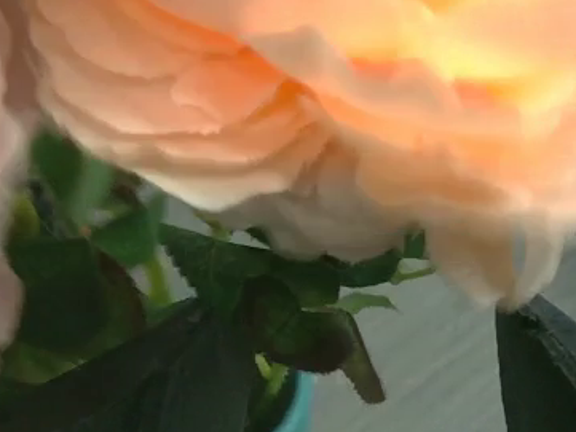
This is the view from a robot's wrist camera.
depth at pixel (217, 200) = 9 cm
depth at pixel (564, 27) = 8 cm
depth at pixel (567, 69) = 8 cm
